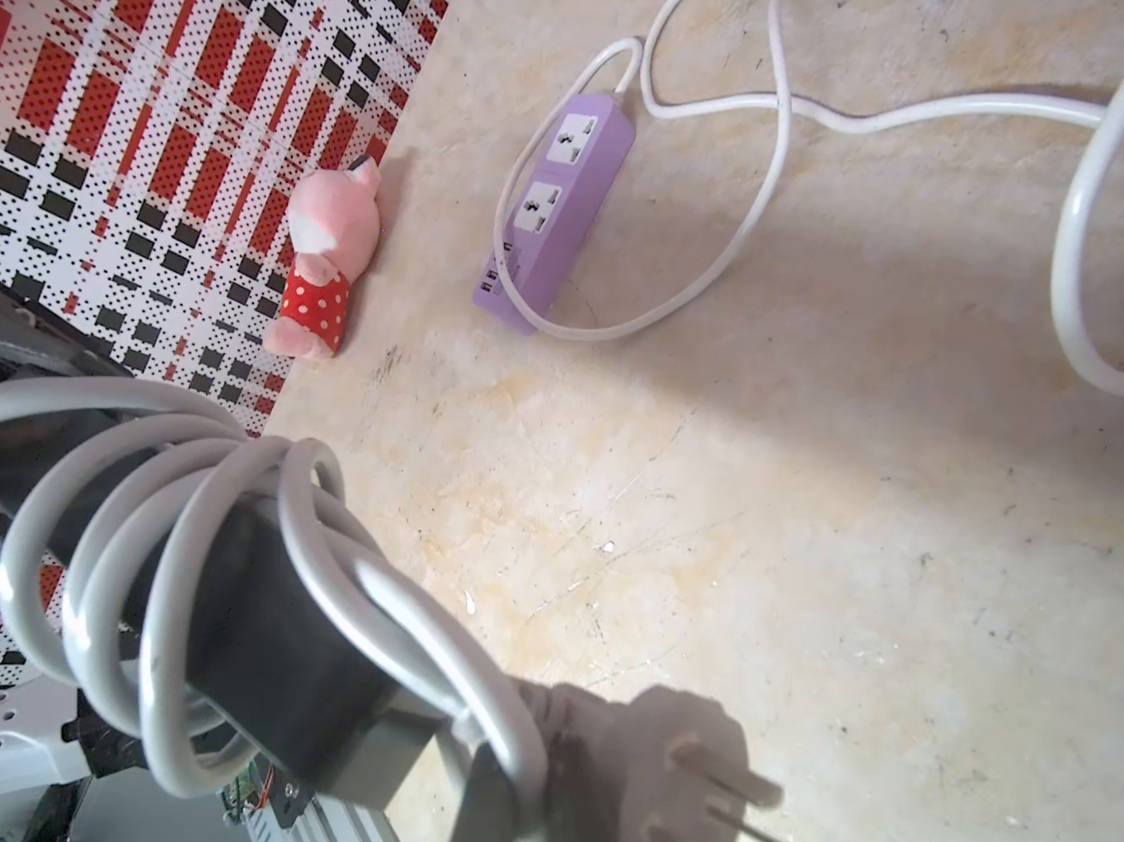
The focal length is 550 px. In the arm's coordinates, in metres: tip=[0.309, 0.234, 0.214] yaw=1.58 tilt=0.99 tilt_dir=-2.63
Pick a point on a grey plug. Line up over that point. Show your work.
Grey plug: pixel (675, 758)
Spot straight below the gripper: (805, 733)
Error right in the picture ≈ 0.026 m (as if seen from straight overhead; perspective puts the point's pixel left of the landing spot)
Error up in the picture ≈ 0.007 m (as if seen from straight overhead; perspective puts the point's pixel below the landing spot)
Picture right, in the arm's axes = (cos(yaw), sin(yaw)) = (cos(1.58), sin(1.58)) = (-0.009, 1.000)
Picture up, in the arm's axes = (-sin(yaw), cos(yaw)) = (-1.000, -0.009)
Move = error right × picture right + error up × picture up = 0.026 × (-0.009, 1.000) + 0.007 × (-1.000, -0.009) = (-0.007, 0.026) m
Target = tip + move = (0.309, 0.234) + (-0.007, 0.026) = (0.302, 0.260) m
Distance to move = √((-0.007)² + 0.026²) = 0.027 m
Lined up to begin with (within 0.02 m)? 0.027 ≥ 0.02, so no
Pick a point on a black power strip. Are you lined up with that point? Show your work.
Black power strip: pixel (280, 619)
Spot straight below the gripper: (805, 733)
Error right in the picture ≈ -0.037 m
Error up in the picture ≈ 0.026 m
Picture right, in the arm's axes = (cos(yaw), sin(yaw)) = (cos(1.58), sin(1.58)) = (-0.009, 1.000)
Picture up, in the arm's axes = (-sin(yaw), cos(yaw)) = (-1.000, -0.009)
Move = error right × picture right + error up × picture up = -0.037 × (-0.009, 1.000) + 0.026 × (-1.000, -0.009) = (-0.026, -0.037) m
Target = tip + move = (0.309, 0.234) + (-0.026, -0.037) = (0.283, 0.197) m
Distance to move = √((-0.026)² + (-0.037)²) = 0.045 m
Lined up (within 0.02 m)? 0.045 ≥ 0.02, so no
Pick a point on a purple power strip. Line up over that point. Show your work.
Purple power strip: pixel (552, 201)
Spot straight below the gripper: (805, 733)
Error right in the picture ≈ -0.108 m
Error up in the picture ≈ 0.323 m
Picture right, in the arm's axes = (cos(yaw), sin(yaw)) = (cos(1.58), sin(1.58)) = (-0.009, 1.000)
Picture up, in the arm's axes = (-sin(yaw), cos(yaw)) = (-1.000, -0.009)
Move = error right × picture right + error up × picture up = -0.108 × (-0.009, 1.000) + 0.323 × (-1.000, -0.009) = (-0.322, -0.111) m
Target = tip + move = (0.309, 0.234) + (-0.322, -0.111) = (-0.013, 0.123) m
Distance to move = √((-0.322)² + (-0.111)²) = 0.341 m
Lined up to begin with (within 0.02 m)? 0.341 ≥ 0.02, so no
